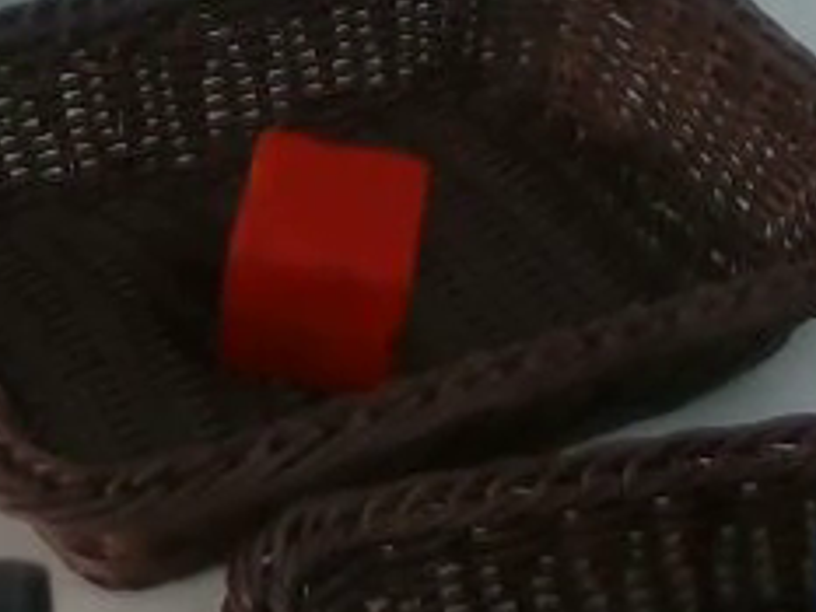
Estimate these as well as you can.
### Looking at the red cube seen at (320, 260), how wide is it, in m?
~0.048 m

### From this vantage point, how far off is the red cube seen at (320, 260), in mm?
~564 mm

